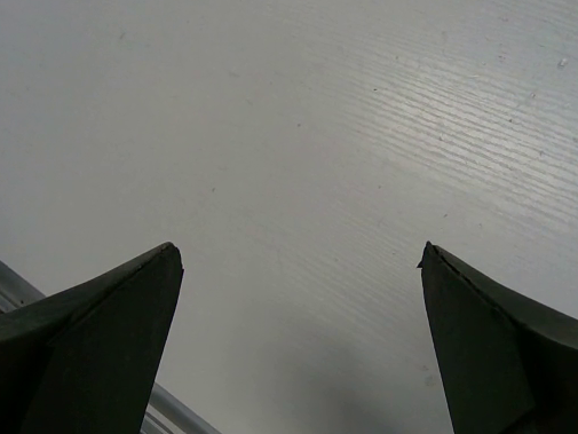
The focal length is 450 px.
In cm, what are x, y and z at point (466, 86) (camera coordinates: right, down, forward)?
(9.9, -7.3, 24.1)

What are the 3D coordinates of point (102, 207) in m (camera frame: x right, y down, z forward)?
(-0.136, -0.007, 0.336)

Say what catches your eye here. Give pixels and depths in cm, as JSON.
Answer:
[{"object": "metal rail", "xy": [22, 296], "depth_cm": 36.2}]

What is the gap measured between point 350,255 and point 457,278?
152 mm

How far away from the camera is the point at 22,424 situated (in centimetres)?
7.4

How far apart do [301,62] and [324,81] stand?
21 millimetres

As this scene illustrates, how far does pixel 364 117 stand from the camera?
0.263m

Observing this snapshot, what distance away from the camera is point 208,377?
29.4 cm

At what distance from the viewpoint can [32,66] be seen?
14.70 inches

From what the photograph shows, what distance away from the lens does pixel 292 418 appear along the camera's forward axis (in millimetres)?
270

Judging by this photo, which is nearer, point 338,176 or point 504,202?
point 504,202

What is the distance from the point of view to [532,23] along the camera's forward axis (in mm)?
230

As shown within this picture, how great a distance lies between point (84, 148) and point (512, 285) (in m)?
0.309

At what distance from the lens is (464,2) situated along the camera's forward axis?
0.802 feet

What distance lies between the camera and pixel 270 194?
11.17 inches

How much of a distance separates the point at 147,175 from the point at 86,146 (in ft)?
0.206

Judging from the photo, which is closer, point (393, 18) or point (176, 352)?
point (393, 18)

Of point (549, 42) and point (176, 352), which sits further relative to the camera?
point (176, 352)
